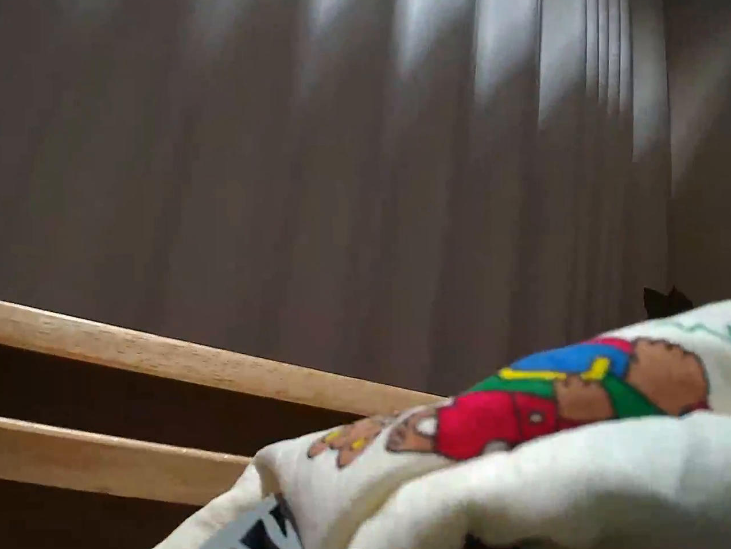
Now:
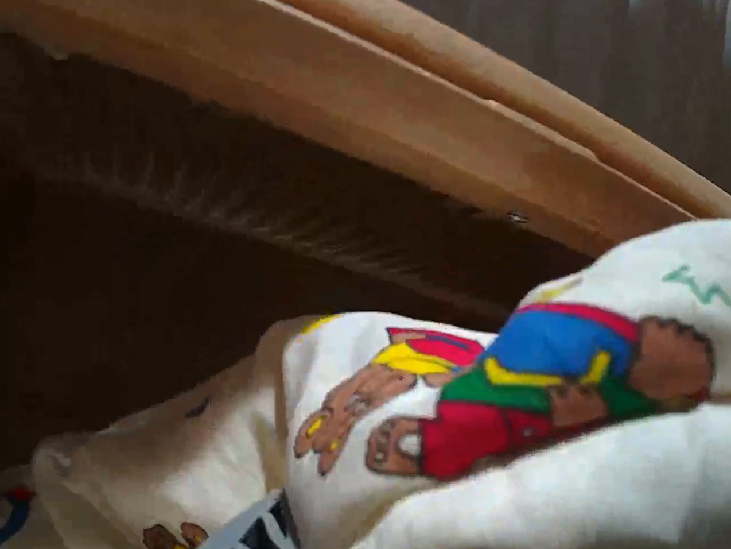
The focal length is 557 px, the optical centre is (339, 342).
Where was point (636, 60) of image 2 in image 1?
[549, 169]
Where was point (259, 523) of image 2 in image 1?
on the gripper
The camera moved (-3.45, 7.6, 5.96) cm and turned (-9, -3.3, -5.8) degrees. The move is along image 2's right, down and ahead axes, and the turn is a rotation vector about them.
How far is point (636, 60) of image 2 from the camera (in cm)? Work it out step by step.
In image 1: (549, 169)
Lens distortion: too large to triangulate
Depth by eye ≈ 127.2 cm
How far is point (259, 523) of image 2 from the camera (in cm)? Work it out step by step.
In image 1: it moves with the camera, so can't triangulate
Depth by eye ≈ 10.4 cm
